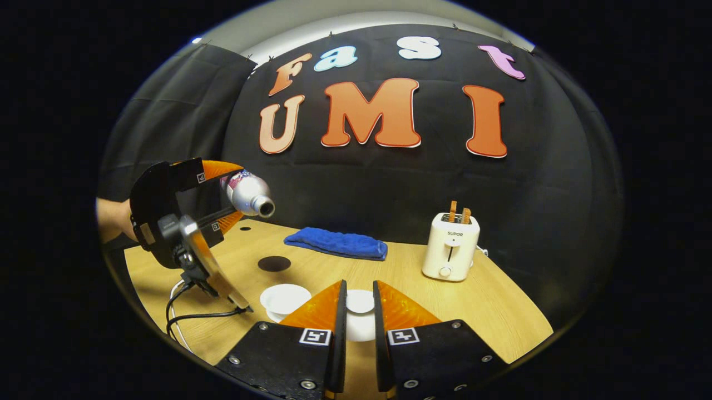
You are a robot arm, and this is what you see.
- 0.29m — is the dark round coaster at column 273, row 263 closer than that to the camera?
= nope
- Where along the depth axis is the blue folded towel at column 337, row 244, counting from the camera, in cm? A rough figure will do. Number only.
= 56
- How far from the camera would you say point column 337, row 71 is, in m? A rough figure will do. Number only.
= 0.56
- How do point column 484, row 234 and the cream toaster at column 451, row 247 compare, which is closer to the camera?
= cream toaster at column 451, row 247
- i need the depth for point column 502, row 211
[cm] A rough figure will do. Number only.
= 44
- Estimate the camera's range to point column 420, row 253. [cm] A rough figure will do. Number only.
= 55
